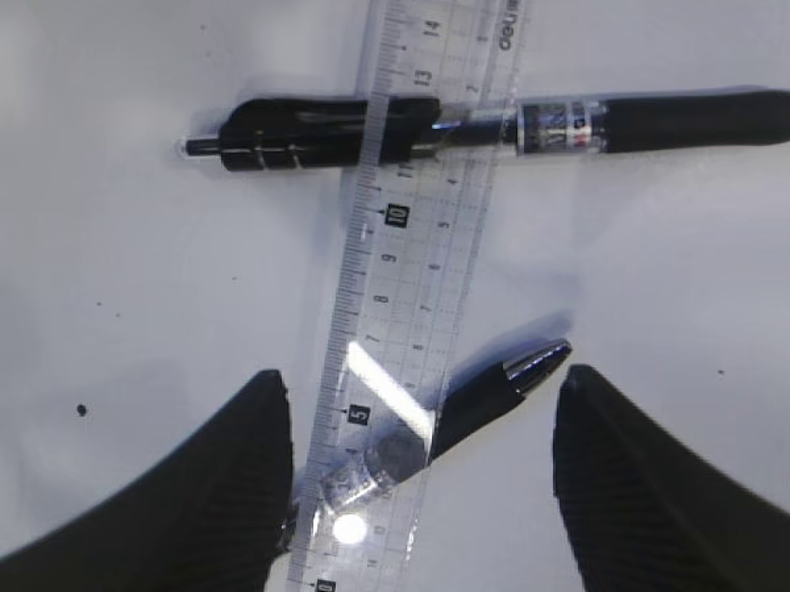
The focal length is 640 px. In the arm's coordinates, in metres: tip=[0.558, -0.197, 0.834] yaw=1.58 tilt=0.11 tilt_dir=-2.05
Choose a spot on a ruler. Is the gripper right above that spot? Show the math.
Ruler: at (445, 36)
Going straight down, the gripper lands at: (427, 314)
Offset right in the image ~ 0.003 m
Offset up in the image ~ 0.060 m
Image right, in the arm's axes = (cos(yaw), sin(yaw)) = (cos(1.58), sin(1.58)) = (-0.009, 1.000)
Image up, in the arm's axes = (-sin(yaw), cos(yaw)) = (-1.000, -0.009)
Move = offset right * image right + offset up * image up = 0.003 * (-0.009, 1.000) + 0.060 * (-1.000, -0.009) = (-0.060, 0.002) m
Goal = tip + move = (0.558, -0.197) + (-0.060, 0.002) = (0.498, -0.195) m
Distance to move = sqrt((-0.060)**2 + 0.002**2) = 0.060 m
Lined up (within 0.02 m)? 0.060 >= 0.02, so no
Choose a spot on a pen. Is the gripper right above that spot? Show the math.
Pen: at (270, 132)
Going straight down, the gripper lands at: (427, 314)
Offset right in the image ~ -0.035 m
Offset up in the image ~ 0.040 m
Image right, in the arm's axes = (cos(yaw), sin(yaw)) = (cos(1.58), sin(1.58)) = (-0.009, 1.000)
Image up, in the arm's axes = (-sin(yaw), cos(yaw)) = (-1.000, -0.009)
Move = offset right * image right + offset up * image up = -0.035 * (-0.009, 1.000) + 0.040 * (-1.000, -0.009) = (-0.040, -0.035) m
Goal = tip + move = (0.558, -0.197) + (-0.040, -0.035) = (0.518, -0.232) m
Distance to move = sqrt((-0.040)**2 + (-0.035)**2) = 0.053 m
Lined up (within 0.02 m)? 0.053 >= 0.02, so no
